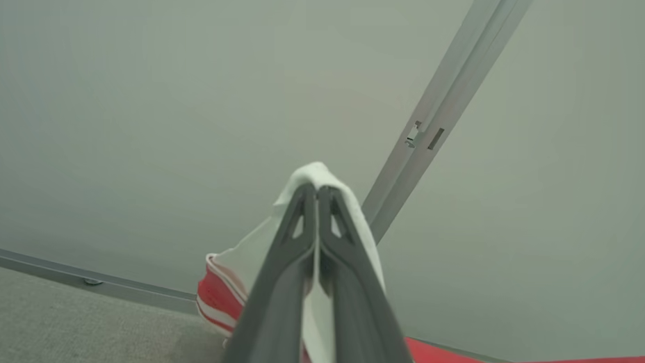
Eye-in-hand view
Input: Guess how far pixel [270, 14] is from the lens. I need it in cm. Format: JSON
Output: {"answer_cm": 38.2}
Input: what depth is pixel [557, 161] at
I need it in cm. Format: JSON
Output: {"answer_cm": 50.5}
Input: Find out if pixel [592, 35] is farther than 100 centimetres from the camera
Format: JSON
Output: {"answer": false}
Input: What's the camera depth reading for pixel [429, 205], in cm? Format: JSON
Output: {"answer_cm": 53.3}
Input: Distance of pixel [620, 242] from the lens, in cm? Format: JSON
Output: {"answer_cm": 58.3}
